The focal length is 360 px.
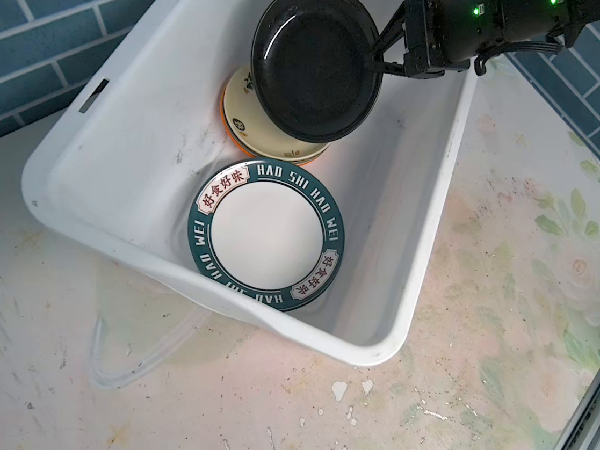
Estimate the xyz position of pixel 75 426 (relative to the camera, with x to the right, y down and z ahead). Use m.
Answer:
(-0.215, 0.182, 0.350)

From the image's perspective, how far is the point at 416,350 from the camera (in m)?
0.431

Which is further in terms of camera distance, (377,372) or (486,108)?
(486,108)

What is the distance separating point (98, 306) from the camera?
0.398 m

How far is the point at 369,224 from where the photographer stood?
0.480 metres

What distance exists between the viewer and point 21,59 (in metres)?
0.430

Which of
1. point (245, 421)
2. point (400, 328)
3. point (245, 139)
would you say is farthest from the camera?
point (245, 139)

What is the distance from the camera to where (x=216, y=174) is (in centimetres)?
43.9

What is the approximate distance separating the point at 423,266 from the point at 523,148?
1.385ft

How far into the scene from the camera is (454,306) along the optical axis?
0.462m

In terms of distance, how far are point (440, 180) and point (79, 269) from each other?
387 millimetres

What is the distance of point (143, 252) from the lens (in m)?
0.281

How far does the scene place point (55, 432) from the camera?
347 mm

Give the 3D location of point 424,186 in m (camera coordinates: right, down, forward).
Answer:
(0.132, -0.036, 0.377)

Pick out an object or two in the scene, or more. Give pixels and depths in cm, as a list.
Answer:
- black plate (309, 70): 43.8 cm
- white plastic bin (148, 109): 37.7 cm
- cream-yellow plate (247, 115): 49.5 cm
- flowered countertop (2, 371): 36.3 cm

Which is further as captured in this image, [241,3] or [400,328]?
[241,3]

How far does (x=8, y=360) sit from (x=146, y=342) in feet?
0.401

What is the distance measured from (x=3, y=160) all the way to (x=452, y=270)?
0.551 m
